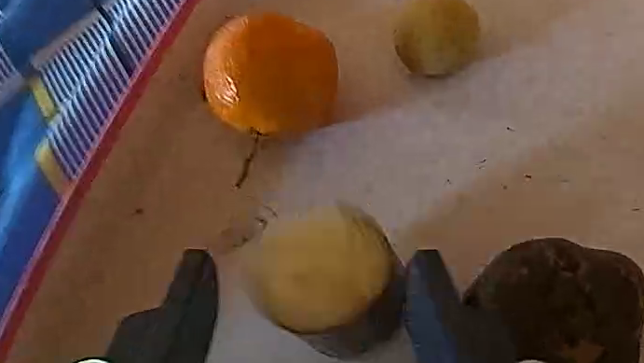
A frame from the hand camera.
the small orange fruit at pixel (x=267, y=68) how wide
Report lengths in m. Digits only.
0.040
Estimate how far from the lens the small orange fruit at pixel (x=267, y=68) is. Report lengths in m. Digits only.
0.163
